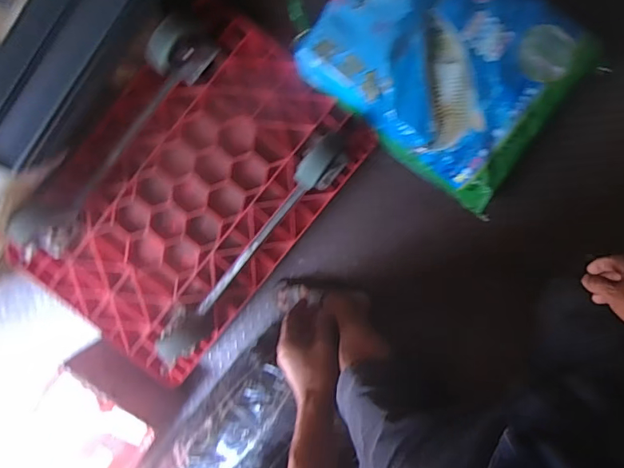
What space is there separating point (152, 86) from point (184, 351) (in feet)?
2.338

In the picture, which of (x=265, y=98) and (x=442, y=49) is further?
(x=265, y=98)

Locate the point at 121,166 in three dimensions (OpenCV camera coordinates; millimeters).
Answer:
(-508, -186, 1303)

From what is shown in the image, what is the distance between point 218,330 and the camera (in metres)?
1.353

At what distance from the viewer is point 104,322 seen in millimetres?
1430

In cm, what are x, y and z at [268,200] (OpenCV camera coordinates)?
(-11.1, -9.5, 126.9)

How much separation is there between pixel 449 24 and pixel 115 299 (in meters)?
1.150

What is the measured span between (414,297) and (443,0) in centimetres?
80.6

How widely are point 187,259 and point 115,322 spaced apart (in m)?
0.304

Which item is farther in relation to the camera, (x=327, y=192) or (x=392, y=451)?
(x=327, y=192)

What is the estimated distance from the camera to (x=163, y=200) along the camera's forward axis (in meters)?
1.301

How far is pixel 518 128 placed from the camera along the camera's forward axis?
1.057m

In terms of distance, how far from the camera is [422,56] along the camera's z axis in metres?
1.051

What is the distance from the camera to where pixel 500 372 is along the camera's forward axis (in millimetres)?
1305

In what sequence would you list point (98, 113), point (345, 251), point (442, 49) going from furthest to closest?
1. point (345, 251)
2. point (98, 113)
3. point (442, 49)

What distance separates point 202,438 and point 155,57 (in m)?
0.917

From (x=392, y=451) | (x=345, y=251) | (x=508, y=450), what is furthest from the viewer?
(x=345, y=251)

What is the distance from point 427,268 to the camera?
4.468 feet

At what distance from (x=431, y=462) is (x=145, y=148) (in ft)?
3.506

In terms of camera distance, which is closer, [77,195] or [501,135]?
[501,135]

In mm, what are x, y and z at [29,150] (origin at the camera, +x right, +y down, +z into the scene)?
(-631, -193, 1112)

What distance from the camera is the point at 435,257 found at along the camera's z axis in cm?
135.4

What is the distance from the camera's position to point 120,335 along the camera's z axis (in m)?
1.415
